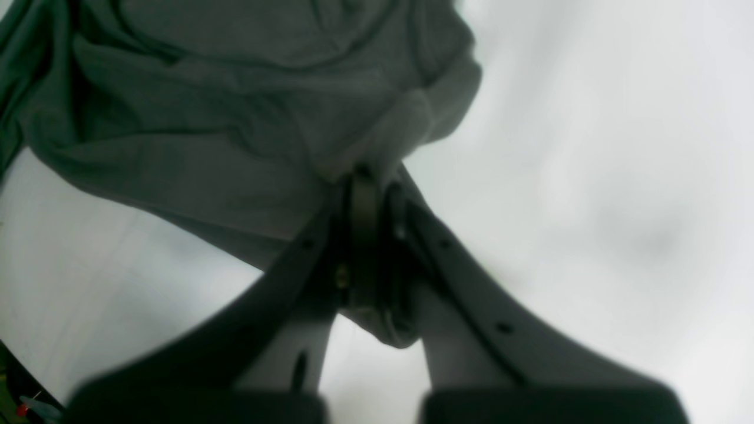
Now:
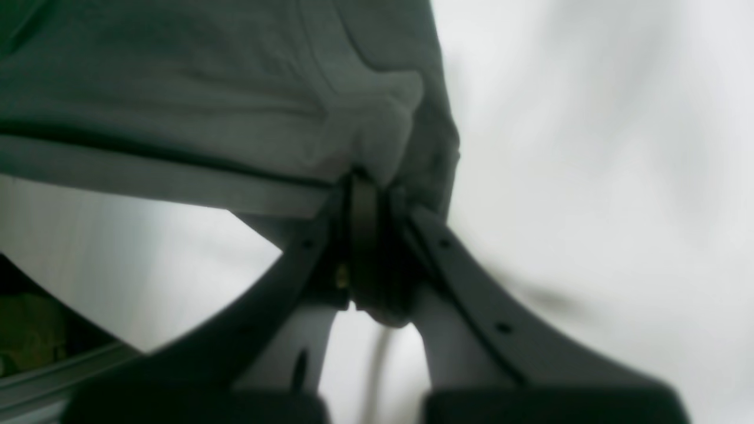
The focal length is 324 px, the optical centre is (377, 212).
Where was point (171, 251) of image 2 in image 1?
hidden
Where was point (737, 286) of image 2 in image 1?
out of view
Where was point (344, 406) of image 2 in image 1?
out of view
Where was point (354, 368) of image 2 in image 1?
out of view
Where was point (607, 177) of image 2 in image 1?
[710, 390]
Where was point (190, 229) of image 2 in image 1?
hidden
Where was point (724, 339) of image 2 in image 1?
out of view
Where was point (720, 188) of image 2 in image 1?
out of view
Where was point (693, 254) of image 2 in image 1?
out of view
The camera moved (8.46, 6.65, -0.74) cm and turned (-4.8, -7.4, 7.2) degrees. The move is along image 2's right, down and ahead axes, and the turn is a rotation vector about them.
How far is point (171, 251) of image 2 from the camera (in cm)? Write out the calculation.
In image 1: hidden, so can't triangulate
Depth by eye ≈ 24.4 cm
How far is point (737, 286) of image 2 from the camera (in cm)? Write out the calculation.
In image 1: out of view, so can't triangulate
Depth by eye ≈ 12.5 cm
